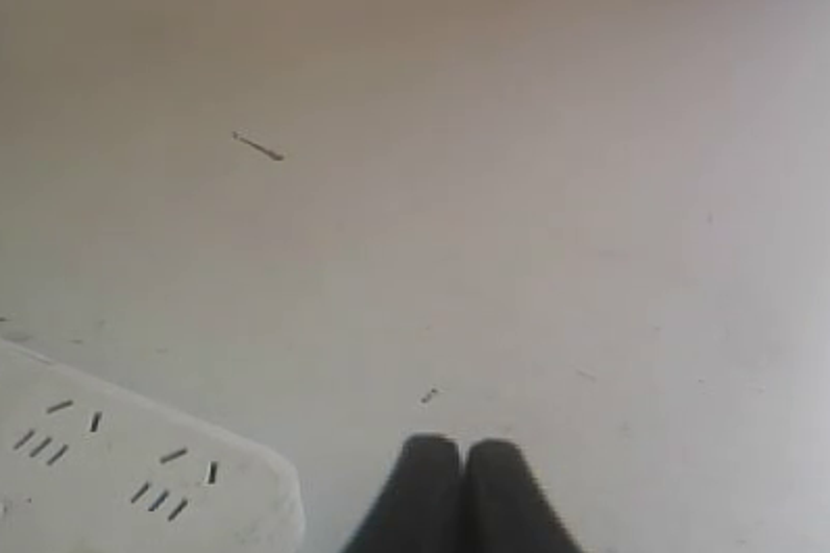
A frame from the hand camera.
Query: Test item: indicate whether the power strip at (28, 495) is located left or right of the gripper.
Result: left
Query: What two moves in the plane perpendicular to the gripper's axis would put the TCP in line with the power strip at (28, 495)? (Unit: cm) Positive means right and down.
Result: [-9.8, 6.7]
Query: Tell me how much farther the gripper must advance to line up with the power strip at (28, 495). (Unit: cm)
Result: 10.2
